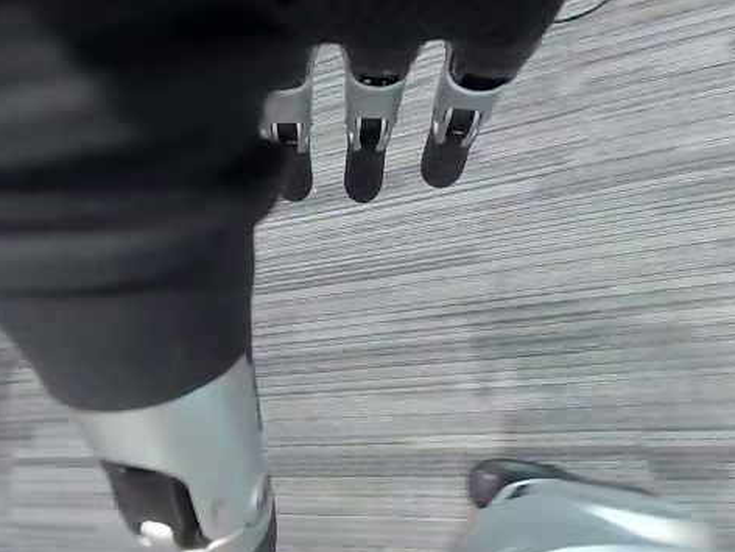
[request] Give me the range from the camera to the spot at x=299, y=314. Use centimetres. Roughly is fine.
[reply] 63 centimetres
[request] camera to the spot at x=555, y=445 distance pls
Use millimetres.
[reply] 508 millimetres
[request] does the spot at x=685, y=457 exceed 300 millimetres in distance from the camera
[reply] Yes
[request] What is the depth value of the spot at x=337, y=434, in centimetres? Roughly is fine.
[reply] 57 centimetres
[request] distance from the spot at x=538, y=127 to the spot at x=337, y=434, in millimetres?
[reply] 441 millimetres
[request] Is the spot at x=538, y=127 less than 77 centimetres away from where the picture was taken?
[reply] Yes
